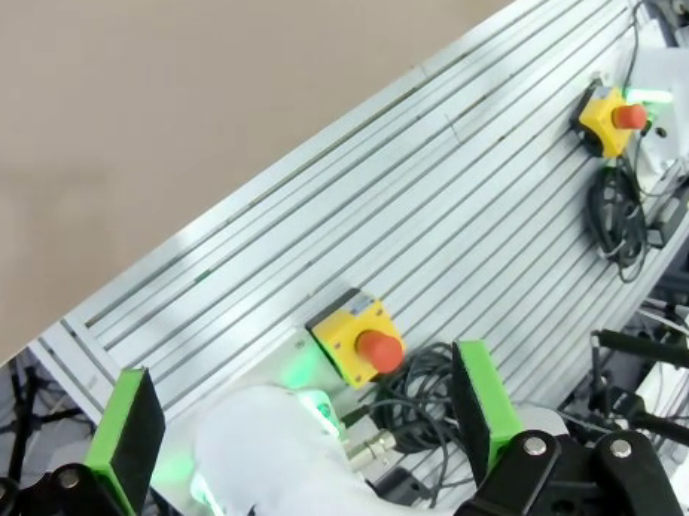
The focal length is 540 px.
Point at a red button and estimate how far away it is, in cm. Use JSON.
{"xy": [375, 347], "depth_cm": 52.0}
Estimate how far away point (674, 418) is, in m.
0.76
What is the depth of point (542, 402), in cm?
76.6
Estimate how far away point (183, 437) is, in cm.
54.3
